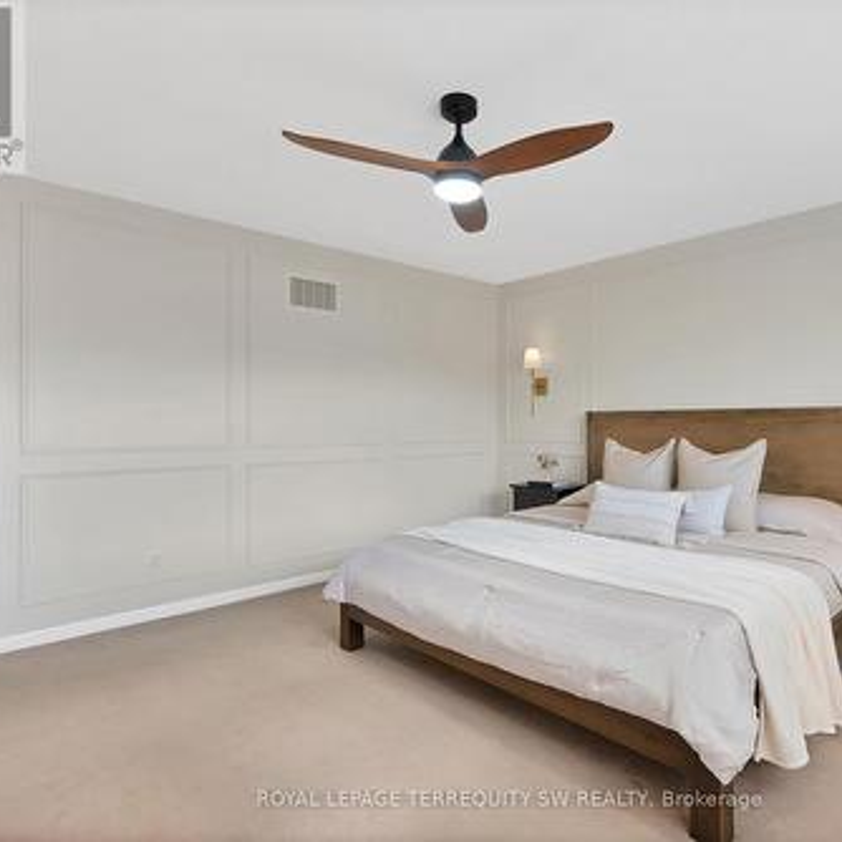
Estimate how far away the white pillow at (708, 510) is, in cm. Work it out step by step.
Edge pixels: (682, 510), (727, 510)
Actual size ≈ 26.4 cm
Size in pixels = 727 - 682 = 45 px
Focal length ≈ 580 px
Distance = focal length × actual size / size in pixels = 580 × 26.4 / 45 = 340.3 cm
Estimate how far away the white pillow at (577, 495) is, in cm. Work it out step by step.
Edge pixels: (555, 504), (592, 484)
Actual size ≈ 31.4 cm
Size in pixels = √((592 - 555)² + (504 - 484)²) = 42 px
Distance = focal length × actual size / size in pixels = 580 × 31.4 / 42 = 433.6 cm
